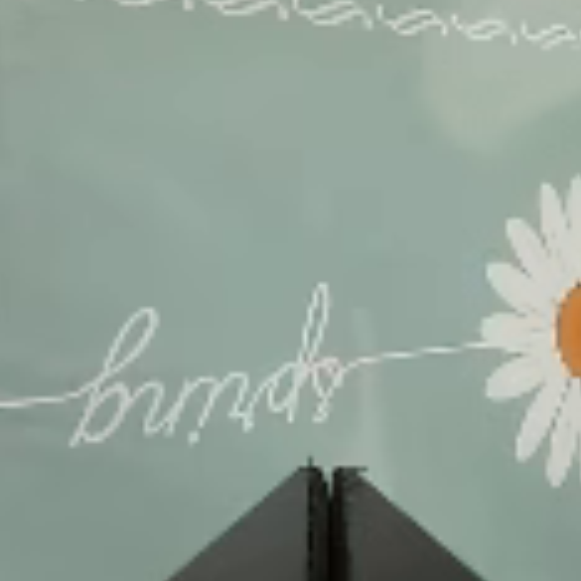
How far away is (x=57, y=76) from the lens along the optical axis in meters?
0.337

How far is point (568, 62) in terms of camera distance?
18.22 inches

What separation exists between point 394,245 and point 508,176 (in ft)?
0.207

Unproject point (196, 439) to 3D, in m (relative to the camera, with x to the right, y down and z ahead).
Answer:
(-0.028, 0.045, 0.357)

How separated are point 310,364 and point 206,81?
0.310 feet

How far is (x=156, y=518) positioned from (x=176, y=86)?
0.128 m

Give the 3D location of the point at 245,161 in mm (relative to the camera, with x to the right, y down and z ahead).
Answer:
(-14, -40, 373)

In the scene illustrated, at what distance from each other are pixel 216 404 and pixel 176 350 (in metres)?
0.022

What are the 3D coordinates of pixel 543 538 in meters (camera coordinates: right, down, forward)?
(0.096, 0.094, 0.445)

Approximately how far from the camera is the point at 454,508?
41.8 cm

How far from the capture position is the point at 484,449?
428 millimetres

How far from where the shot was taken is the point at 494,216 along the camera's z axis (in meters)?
0.436

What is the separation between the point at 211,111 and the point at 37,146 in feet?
0.191

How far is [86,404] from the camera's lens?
0.337 meters

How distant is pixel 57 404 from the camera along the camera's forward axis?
332 millimetres

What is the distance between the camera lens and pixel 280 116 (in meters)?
0.381

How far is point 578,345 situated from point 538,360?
0.93 inches

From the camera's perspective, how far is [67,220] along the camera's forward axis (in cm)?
33.6
